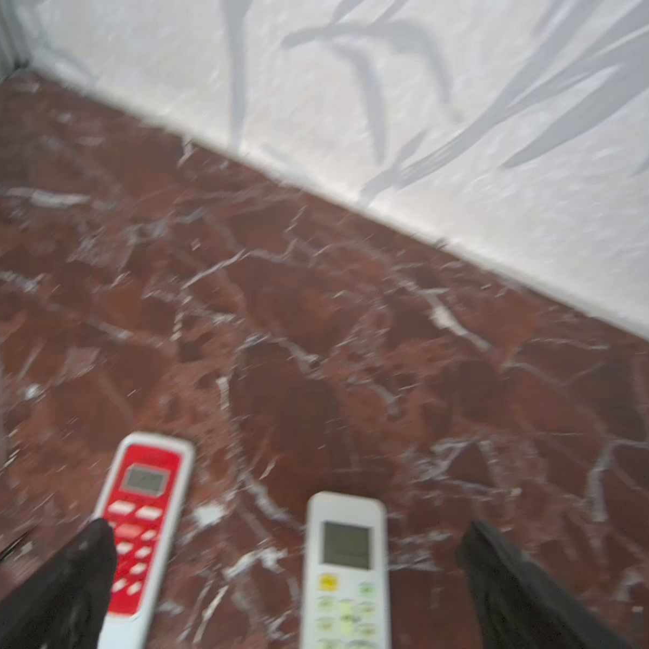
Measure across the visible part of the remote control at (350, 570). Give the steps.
True span ≈ 5.8 cm
Edge pixels: (304, 570), (388, 570)
Span in the image = 388 - 304 = 84 px
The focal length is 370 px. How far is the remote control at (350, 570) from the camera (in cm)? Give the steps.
Depth = focal length × true span / span in the image = 370 × 5.8 / 84 = 25.5 cm
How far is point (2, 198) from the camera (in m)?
0.41
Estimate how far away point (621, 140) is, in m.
0.35
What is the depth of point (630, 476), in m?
0.33
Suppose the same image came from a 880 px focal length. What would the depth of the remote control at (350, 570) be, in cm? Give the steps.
Depth = focal length × true span / span in the image = 880 × 5.8 / 84 = 60.8 cm
